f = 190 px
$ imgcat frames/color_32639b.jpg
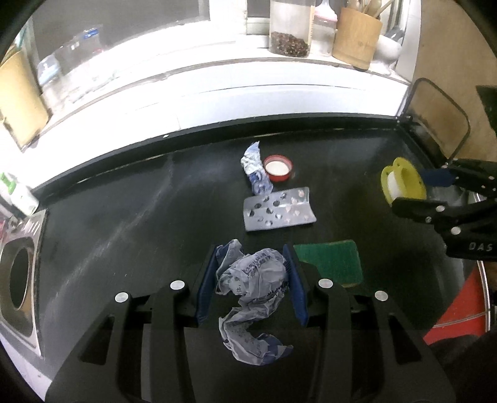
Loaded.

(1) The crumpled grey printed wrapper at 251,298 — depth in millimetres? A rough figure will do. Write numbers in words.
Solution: ninety-four millimetres
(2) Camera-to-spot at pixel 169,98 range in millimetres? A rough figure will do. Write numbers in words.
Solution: two hundred ninety-one millimetres
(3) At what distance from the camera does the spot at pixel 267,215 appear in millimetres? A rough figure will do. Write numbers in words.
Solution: two hundred eighty-seven millimetres
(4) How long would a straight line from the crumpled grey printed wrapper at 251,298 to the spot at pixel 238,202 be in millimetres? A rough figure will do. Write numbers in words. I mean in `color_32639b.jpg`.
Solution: two hundred twenty millimetres
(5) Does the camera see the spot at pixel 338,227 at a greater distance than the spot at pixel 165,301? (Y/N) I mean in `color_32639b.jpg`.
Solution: Y
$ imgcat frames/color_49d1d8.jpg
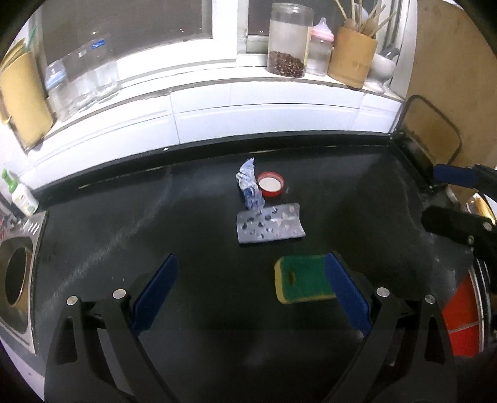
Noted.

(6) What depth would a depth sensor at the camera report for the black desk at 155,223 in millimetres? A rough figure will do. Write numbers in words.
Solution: three hundred nine millimetres
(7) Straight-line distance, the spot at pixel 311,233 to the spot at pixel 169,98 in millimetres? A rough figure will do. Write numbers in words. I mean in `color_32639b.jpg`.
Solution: three hundred thirty-nine millimetres
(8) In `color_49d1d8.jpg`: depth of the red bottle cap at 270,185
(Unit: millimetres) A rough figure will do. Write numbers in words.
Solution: three hundred sixty millimetres
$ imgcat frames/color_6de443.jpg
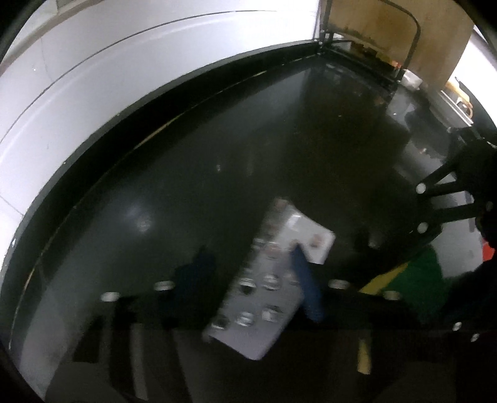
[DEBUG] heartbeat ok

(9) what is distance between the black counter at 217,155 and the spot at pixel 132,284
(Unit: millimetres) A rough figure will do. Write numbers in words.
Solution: one hundred thirty millimetres
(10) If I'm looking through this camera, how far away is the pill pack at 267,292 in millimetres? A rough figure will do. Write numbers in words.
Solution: one hundred ten millimetres
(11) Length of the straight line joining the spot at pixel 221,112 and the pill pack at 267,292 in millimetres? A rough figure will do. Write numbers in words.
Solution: one hundred eighty-nine millimetres
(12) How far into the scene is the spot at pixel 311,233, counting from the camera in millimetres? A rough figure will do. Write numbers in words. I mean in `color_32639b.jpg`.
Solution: two hundred seventy-seven millimetres
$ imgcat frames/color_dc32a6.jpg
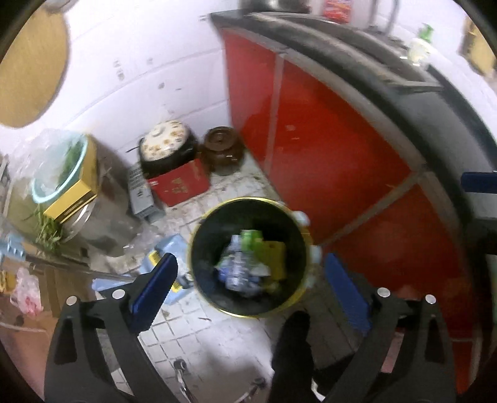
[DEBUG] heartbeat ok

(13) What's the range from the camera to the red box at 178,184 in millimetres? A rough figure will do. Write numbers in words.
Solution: eight hundred sixteen millimetres
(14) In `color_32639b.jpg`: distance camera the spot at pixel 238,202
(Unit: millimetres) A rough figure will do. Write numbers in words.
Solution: three hundred eight millimetres
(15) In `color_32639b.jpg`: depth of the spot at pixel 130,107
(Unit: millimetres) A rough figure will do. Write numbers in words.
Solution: two hundred seventy-six millimetres
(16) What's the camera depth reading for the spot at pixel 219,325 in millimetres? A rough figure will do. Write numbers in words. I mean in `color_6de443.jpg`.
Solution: one hundred millimetres
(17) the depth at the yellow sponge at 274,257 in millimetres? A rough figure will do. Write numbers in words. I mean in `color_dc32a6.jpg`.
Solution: four hundred ninety-three millimetres
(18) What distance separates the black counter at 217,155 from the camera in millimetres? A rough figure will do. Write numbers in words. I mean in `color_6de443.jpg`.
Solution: one hundred sixty-eight millimetres
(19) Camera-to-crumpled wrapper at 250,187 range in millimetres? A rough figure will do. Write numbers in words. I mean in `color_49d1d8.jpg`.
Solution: three hundred thirty-three millimetres
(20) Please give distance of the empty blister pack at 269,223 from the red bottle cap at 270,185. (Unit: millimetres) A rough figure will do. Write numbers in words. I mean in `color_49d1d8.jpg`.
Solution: eighty-four millimetres
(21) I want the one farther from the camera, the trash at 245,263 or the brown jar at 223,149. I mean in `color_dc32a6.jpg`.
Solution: the brown jar
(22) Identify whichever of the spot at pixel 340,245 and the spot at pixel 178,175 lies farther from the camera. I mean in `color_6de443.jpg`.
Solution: the spot at pixel 178,175
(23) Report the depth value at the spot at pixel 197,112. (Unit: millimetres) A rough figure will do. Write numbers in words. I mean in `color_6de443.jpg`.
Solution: two hundred three millimetres
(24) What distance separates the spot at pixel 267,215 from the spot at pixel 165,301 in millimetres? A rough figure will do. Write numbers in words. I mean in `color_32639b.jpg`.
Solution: two hundred thirty-one millimetres
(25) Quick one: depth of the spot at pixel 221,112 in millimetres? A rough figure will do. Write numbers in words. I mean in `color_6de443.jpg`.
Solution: two hundred two millimetres
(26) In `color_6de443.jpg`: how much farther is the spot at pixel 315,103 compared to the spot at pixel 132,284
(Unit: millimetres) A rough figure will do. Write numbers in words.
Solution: one hundred thirteen millimetres
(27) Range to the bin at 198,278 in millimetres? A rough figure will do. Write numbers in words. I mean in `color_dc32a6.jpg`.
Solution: three hundred fifty-two millimetres
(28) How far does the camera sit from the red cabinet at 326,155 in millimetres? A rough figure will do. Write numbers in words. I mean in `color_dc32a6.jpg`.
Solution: four hundred sixteen millimetres
